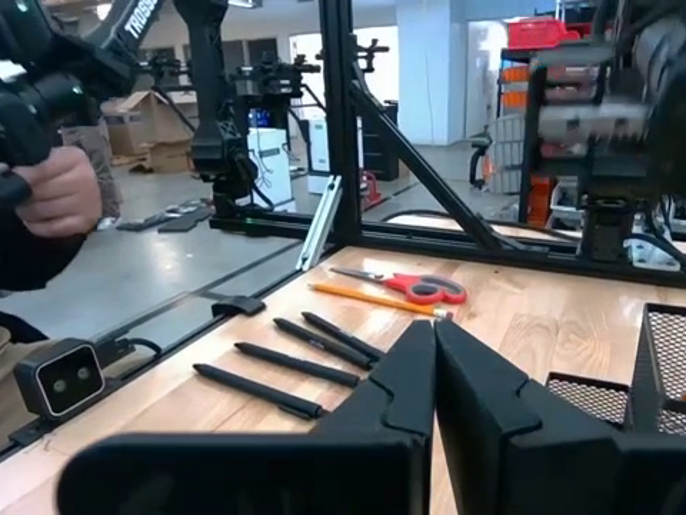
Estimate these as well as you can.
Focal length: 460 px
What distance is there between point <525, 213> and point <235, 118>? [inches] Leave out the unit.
75.5
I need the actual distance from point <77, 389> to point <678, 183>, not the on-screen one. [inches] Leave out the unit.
16.4
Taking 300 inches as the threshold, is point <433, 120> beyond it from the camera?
No
